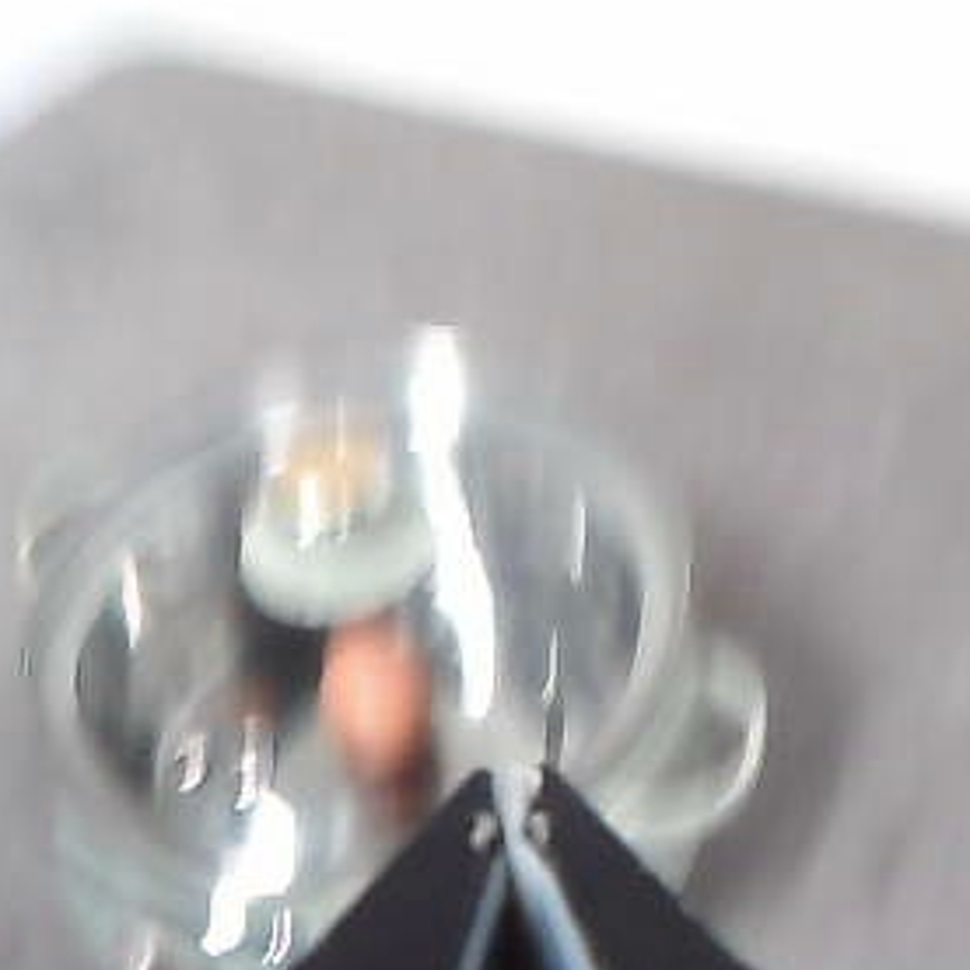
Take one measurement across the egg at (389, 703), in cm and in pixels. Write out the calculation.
True span ≈ 4.0 cm
Opposite edges: (320, 703), (428, 703)
Apparent span = 428 - 320 = 108 px
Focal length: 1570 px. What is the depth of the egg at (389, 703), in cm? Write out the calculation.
Depth = focal length * true span / apparent span = 1570 * 4.0 / 108 = 58.1 cm
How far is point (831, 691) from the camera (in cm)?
67.0
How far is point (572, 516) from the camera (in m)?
0.584
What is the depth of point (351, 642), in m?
0.545
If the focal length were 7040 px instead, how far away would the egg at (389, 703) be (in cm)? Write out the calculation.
Depth = focal length * true span / apparent span = 7040 * 4.0 / 108 = 260.7 cm
